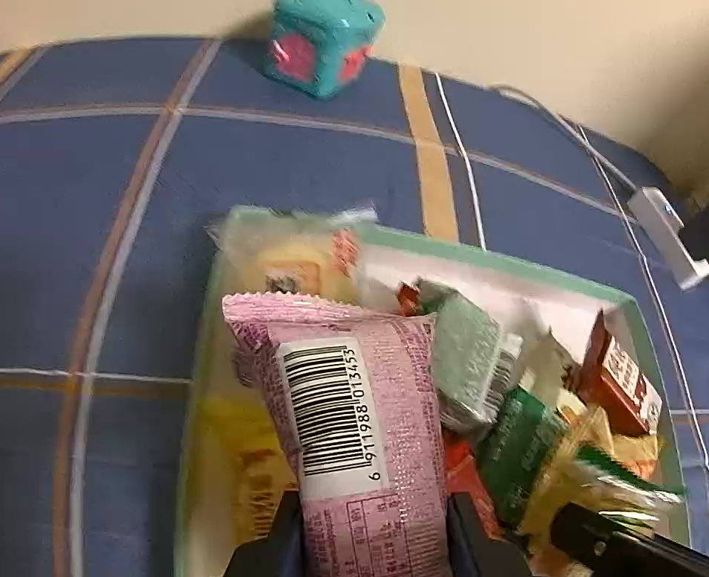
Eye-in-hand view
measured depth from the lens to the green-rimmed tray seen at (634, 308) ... 30.0 centimetres
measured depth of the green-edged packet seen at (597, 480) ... 15.5 centimetres
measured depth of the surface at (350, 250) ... 21.2 centimetres
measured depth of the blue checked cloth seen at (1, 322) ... 20.3 centimetres
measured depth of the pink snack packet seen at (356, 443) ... 10.2 centimetres
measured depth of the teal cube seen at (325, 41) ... 33.7 centimetres
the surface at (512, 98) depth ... 50.5 centimetres
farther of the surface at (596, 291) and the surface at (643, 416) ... the surface at (596, 291)
